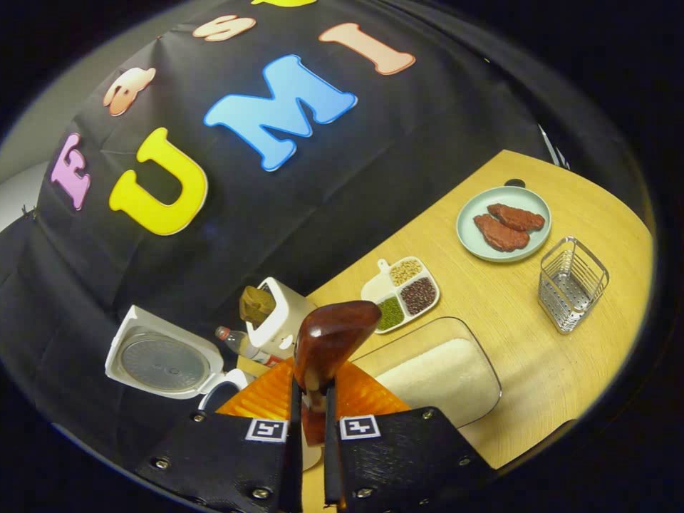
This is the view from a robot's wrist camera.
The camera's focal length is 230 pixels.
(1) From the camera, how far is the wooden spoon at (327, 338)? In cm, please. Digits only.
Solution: 7.4
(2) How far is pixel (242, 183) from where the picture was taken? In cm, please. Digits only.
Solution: 53.5
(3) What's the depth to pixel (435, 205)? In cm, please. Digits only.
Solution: 57.2
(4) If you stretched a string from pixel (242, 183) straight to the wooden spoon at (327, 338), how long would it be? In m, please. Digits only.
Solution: 0.583
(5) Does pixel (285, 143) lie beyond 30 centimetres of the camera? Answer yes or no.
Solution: yes
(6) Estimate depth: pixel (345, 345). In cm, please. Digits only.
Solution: 7.7
